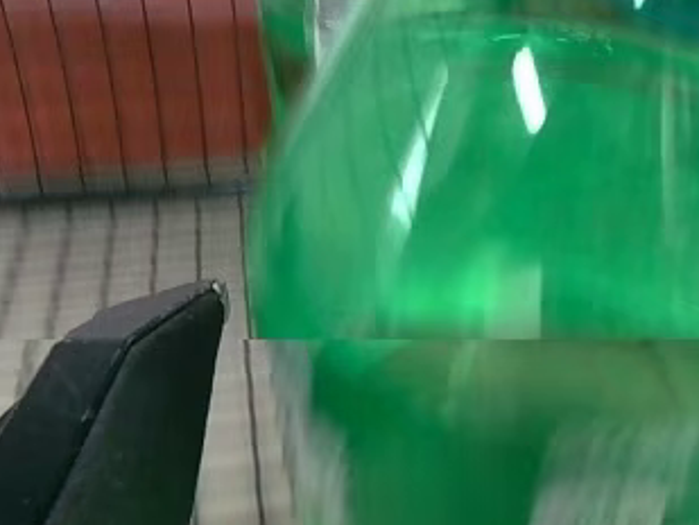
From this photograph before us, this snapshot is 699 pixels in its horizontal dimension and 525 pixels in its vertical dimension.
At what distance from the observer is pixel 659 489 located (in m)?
0.068

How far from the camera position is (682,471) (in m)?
0.068

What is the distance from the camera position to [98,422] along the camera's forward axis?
0.071 meters

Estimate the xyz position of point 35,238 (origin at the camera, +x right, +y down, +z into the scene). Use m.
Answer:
(-0.087, -0.007, 0.259)

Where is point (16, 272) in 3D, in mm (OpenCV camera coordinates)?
(-88, 3, 250)

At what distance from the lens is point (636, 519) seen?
70 millimetres

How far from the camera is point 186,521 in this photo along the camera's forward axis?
90mm

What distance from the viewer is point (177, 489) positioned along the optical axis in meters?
0.088

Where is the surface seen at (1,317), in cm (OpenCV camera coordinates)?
(-8.7, 1.4, 23.6)

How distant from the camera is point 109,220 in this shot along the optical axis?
0.265 m

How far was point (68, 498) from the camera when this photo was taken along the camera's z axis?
0.066 m

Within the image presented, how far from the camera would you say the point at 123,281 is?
245 millimetres
